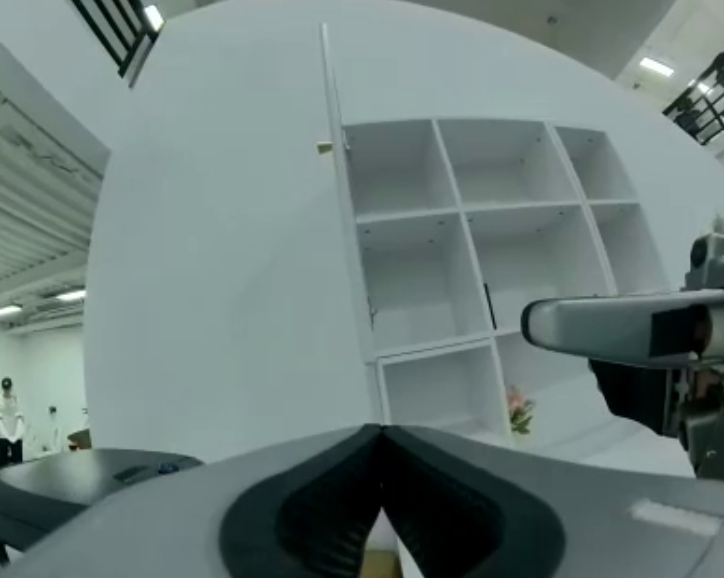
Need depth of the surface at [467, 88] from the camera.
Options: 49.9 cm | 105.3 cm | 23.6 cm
105.3 cm
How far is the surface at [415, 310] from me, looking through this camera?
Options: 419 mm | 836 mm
836 mm
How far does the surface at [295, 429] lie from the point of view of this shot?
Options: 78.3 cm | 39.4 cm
78.3 cm
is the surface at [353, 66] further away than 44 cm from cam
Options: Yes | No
Yes
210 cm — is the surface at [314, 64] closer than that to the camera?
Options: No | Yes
Yes
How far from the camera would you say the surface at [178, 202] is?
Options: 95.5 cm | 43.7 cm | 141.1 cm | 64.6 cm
95.5 cm
